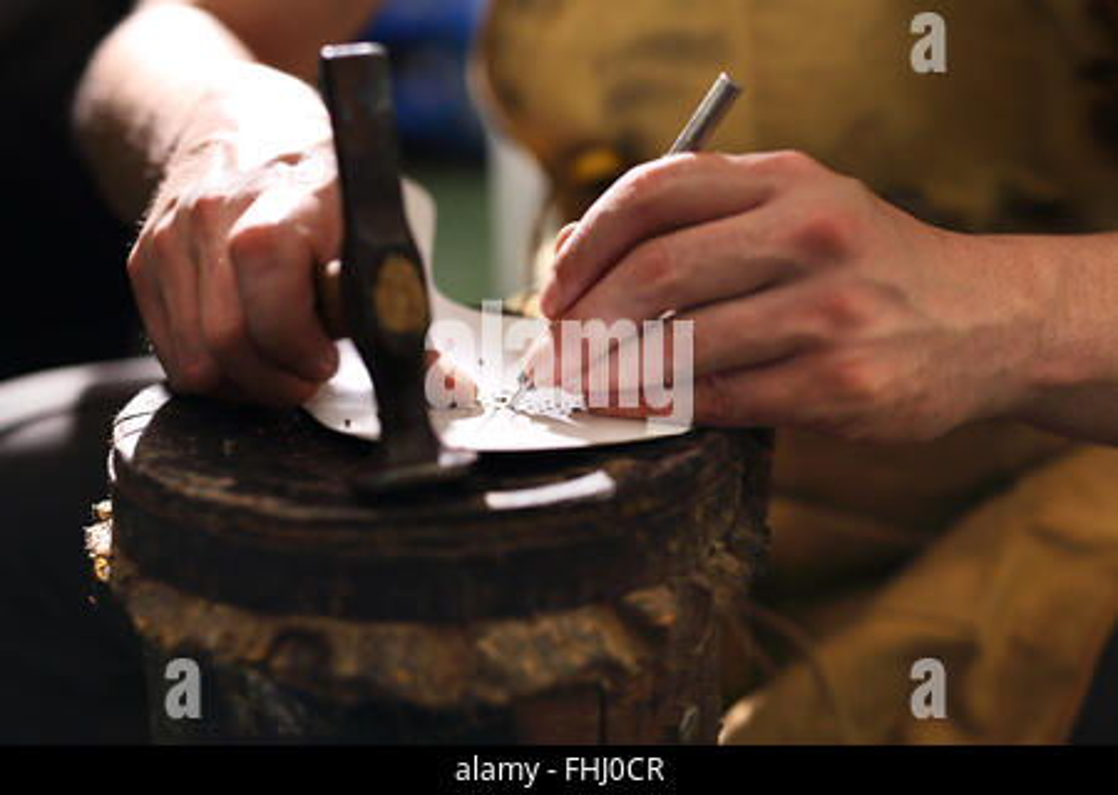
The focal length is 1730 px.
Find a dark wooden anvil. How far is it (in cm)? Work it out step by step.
Position in the image: (421, 562)
Opposite edges: (113, 448), (714, 627)
Size in pixels = √((714 − 113)² + (627 − 448)²) = 627 px
Real size ≈ 16.9 cm
Distance from the camera = focal length × real size / size in pixels = 1730 × 16.9 / 627 = 46.6 cm
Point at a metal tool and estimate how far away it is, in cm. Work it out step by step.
Position in the image: (378, 277)
Opposite edges: (349, 48), (413, 485)
Size in pixels = √((413 − 349)² + (485 − 48)²) = 442 px
Real size ≈ 12.0 cm
Distance from the camera = focal length × real size / size in pixels = 1730 × 12.0 / 442 = 47.0 cm
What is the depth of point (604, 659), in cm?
46.0
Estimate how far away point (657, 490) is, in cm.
47.5
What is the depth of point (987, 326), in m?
0.528
